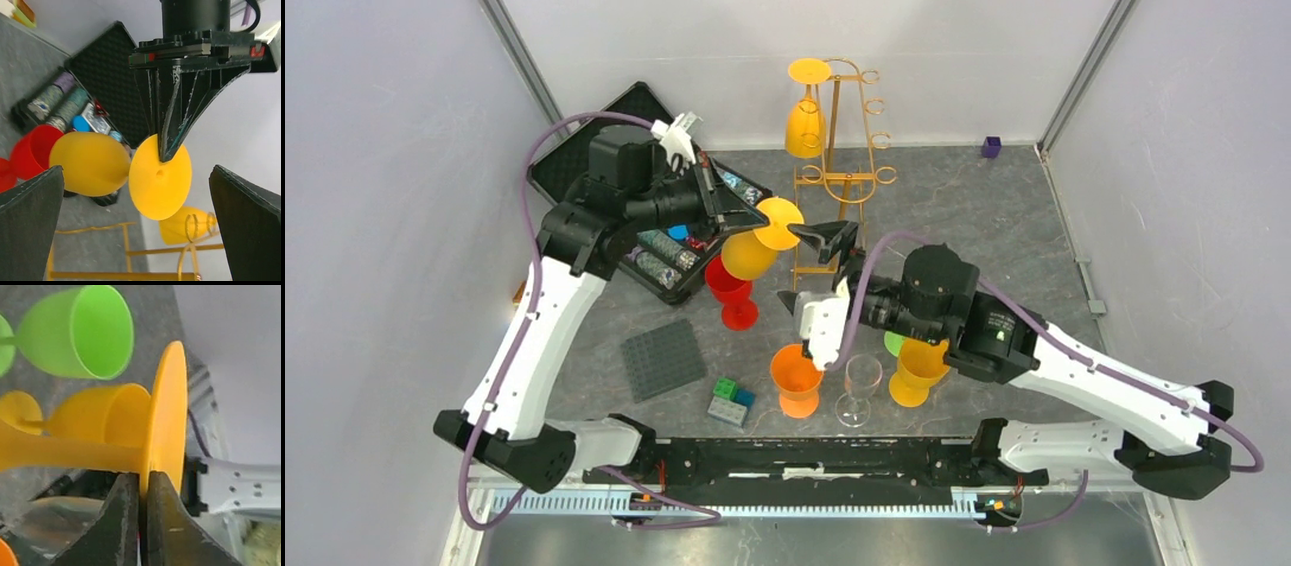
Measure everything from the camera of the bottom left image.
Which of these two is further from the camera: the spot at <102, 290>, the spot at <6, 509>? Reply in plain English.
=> Looks like the spot at <6, 509>.
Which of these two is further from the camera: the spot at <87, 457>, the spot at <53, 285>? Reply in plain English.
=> Looks like the spot at <53, 285>.
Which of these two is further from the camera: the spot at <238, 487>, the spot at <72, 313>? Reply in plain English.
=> Looks like the spot at <238, 487>.
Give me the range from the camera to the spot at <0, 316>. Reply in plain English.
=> That's 22.2 inches.
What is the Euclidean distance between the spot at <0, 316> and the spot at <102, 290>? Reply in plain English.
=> It comes to 6.4 inches.
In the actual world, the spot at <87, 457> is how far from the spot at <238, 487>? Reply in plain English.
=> Looks like 18.9 inches.
